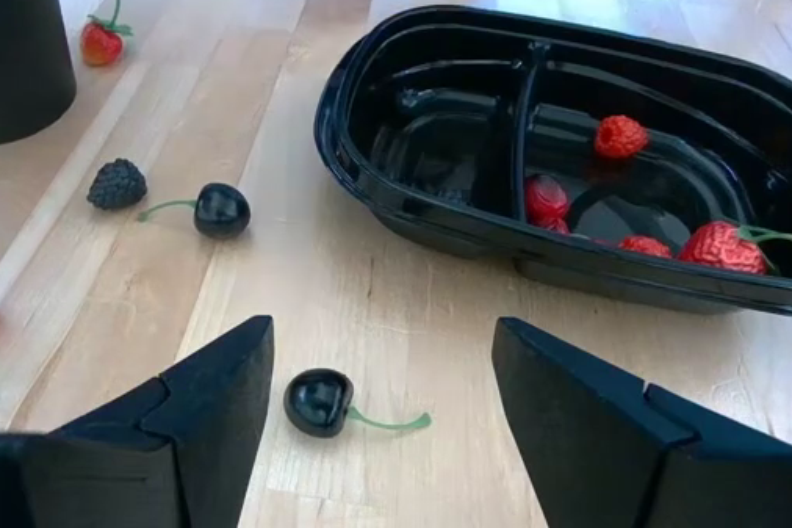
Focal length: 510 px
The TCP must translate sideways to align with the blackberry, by 11.5 centimetres to the left.
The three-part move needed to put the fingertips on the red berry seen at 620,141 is 14.0 centimetres to the right, 1.8 centimetres up and 17.9 centimetres forward.
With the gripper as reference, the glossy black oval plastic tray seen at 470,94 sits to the right.
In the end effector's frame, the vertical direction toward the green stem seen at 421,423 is down.
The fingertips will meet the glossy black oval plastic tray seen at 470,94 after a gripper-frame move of 6.5 centimetres to the right, 4.0 centimetres up and 21.4 centimetres forward.
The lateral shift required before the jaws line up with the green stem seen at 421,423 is 2.1 centimetres to the right.
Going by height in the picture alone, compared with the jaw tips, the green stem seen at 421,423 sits lower.
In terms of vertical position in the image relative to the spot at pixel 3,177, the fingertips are further down.
